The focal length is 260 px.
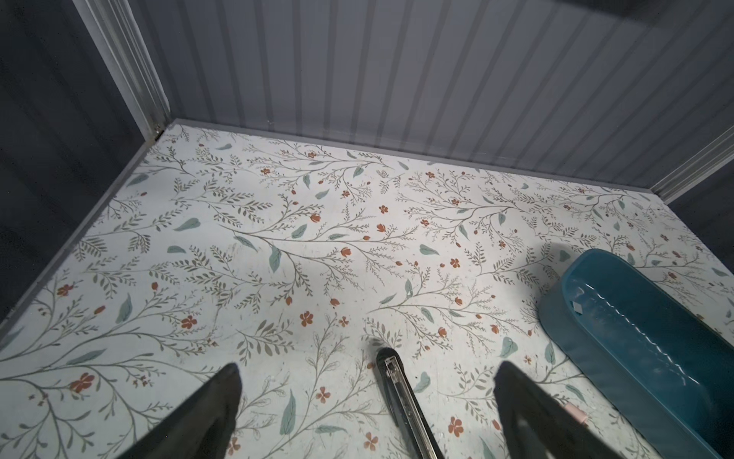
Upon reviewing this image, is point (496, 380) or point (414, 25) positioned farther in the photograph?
point (414, 25)

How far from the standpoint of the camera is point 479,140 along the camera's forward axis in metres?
0.575

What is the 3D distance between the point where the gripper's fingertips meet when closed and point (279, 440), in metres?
0.218

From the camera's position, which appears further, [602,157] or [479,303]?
[602,157]

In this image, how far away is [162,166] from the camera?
0.411 m

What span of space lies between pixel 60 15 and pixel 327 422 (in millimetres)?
570

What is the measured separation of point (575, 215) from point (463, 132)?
0.281m

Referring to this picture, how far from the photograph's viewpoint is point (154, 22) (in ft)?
1.327

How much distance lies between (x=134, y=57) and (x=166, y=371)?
46.5 cm

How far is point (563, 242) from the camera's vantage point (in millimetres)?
478

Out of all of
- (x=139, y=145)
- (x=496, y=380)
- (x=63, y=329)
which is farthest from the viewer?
(x=139, y=145)

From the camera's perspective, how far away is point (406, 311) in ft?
1.127

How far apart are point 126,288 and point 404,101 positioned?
0.506 metres

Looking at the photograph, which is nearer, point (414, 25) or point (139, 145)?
point (414, 25)

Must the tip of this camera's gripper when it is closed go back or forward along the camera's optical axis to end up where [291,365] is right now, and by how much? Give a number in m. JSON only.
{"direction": "forward", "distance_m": 0.188}

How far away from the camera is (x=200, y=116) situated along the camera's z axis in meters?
0.521

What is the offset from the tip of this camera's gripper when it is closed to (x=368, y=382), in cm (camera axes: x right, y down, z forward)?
(0.2, 10.8, 19.2)

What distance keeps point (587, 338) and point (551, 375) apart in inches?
2.61

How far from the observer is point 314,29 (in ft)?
1.363

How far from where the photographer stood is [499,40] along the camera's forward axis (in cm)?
43.2

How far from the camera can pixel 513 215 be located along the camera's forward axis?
1.633 feet

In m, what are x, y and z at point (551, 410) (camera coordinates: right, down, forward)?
(0.050, 0.046, 0.070)

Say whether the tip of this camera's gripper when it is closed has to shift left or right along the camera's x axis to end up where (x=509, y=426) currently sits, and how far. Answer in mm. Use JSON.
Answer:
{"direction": "right", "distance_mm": 48}

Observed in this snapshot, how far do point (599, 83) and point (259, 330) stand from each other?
697 mm

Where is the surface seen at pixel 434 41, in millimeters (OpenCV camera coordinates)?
(113, -294, 431)

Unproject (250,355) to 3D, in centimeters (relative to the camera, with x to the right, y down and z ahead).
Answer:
(-12.7, 12.9, 28.0)

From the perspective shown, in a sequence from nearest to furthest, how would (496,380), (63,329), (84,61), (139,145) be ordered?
1. (496,380)
2. (63,329)
3. (84,61)
4. (139,145)
